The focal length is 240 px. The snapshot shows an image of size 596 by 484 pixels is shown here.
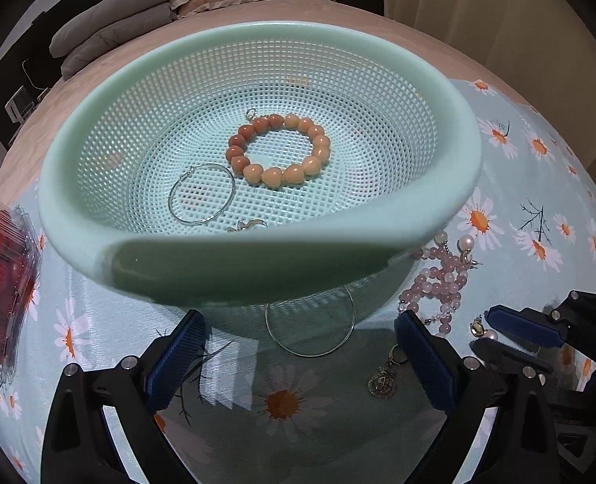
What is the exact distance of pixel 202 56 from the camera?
0.14m

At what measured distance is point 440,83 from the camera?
0.09 meters

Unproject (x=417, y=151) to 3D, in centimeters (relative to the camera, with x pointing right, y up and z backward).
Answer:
(5.9, 4.5, -10.3)

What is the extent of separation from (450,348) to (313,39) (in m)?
0.21

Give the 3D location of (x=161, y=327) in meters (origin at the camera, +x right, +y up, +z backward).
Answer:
(-0.071, -0.044, -0.104)

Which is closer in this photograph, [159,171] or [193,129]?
[159,171]

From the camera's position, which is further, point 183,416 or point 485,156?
point 485,156

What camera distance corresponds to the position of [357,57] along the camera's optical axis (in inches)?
5.08

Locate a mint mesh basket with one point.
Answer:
(258, 264)

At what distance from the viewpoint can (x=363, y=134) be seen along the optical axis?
0.514ft

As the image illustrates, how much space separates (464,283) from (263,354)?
12.2cm

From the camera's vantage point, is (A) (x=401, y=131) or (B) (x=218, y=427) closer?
(B) (x=218, y=427)

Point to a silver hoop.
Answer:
(201, 194)

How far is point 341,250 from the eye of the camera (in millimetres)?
39

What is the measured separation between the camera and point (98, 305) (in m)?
0.10

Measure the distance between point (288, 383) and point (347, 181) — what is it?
0.12 meters

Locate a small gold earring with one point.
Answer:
(247, 224)

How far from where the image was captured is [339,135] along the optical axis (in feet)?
0.55

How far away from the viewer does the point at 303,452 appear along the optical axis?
0.08 metres

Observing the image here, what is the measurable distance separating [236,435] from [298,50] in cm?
25.0

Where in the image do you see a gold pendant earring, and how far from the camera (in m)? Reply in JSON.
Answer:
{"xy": [383, 381], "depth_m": 0.097}

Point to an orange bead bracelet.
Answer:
(277, 149)
